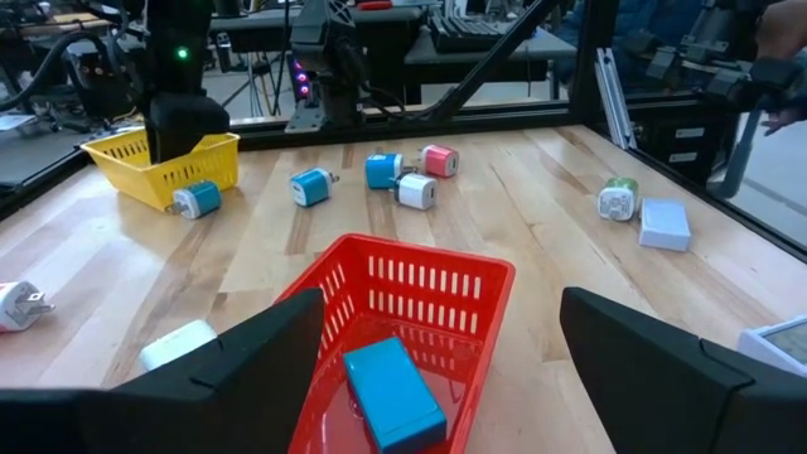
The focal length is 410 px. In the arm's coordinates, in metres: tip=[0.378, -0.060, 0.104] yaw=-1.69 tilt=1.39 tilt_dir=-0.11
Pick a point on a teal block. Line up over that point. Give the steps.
Teal block: at (394, 391)
Where the gripper would land: below the picture
Gap right in the picture ≈ -0.020 m
Gap up in the picture ≈ 0.053 m
Picture right, in the arm's axes = (cos(yaw), sin(yaw)) = (cos(-1.69), sin(-1.69)) = (-0.119, -0.993)
Picture up, in the arm's axes = (-sin(yaw), cos(yaw)) = (0.993, -0.119)
Move = gap right * picture right + gap up * picture up = -0.020 * (-0.119, -0.993) + 0.053 * (0.993, -0.119) = (0.055, 0.014) m
Goal = tip + move = (0.378, -0.060) + (0.055, 0.014) = (0.433, -0.046) m
Distance to move = sqrt(0.055^2 + 0.014^2) = 0.057 m
Lined up before moving (within 0.02 m)? 0.057 >= 0.02, so no
